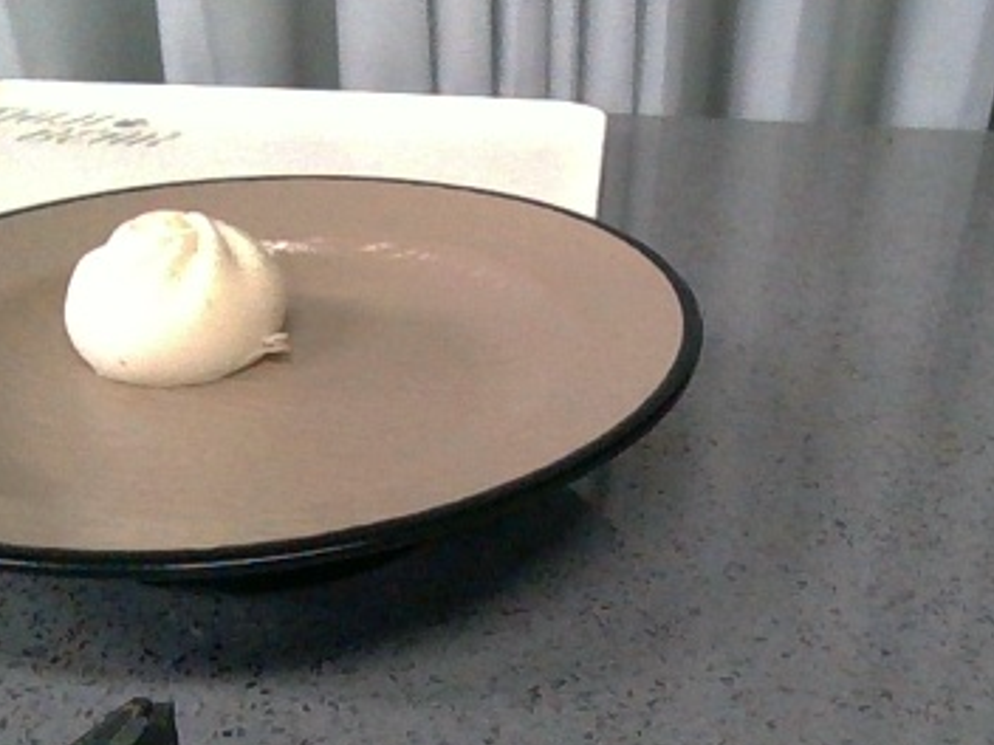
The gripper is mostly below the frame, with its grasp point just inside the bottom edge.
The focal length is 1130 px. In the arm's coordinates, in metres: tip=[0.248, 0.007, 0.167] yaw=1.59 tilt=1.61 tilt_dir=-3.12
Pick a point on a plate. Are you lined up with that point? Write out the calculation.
Plate: at (492, 342)
Spot straight below the gripper: below the picture
Gap right in the picture ≈ -0.018 m
Gap up in the picture ≈ 0.226 m
Picture right, in the arm's axes = (cos(yaw), sin(yaw)) = (cos(1.59), sin(1.59)) = (-0.019, 1.000)
Picture up, in the arm's axes = (-sin(yaw), cos(yaw)) = (-1.000, -0.019)
Move = gap right × picture right + gap up × picture up = -0.018 × (-0.019, 1.000) + 0.226 × (-1.000, -0.019) = (-0.226, -0.022) m
Target = tip + move = (0.248, 0.007) + (-0.226, -0.022) = (0.022, -0.015) m
Length of the move = √((-0.226)² + (-0.022)²) = 0.227 m
Lined up (within 0.02 m)? 0.227 ≥ 0.02, so no
